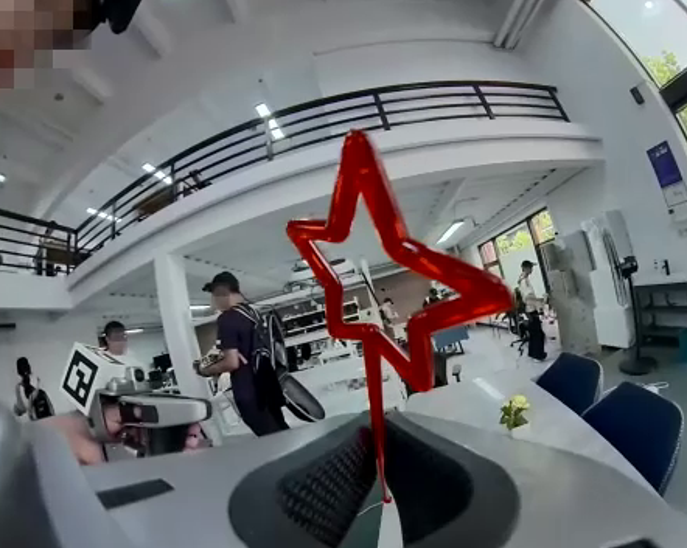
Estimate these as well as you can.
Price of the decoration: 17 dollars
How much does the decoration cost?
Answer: The decoration costs 17 dollars.
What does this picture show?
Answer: It shows a wide-angle view of a busy indoor workspace with a glossy red star-shaped outline on a stick in the foreground.
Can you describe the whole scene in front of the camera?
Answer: A shiny red outline shape on a thin stem stands up close to the camera, between dark gripper fingers. Behind it is a bright, white-walled room with tables, dark blue chairs and several people, including one wearing a cap and a backpack. A balcony with black railings runs across the upper part of the room.
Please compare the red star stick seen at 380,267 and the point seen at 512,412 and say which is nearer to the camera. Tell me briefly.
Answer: It's the point seen at 512,412.
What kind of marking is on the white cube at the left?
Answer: A black-and-white square marker pattern
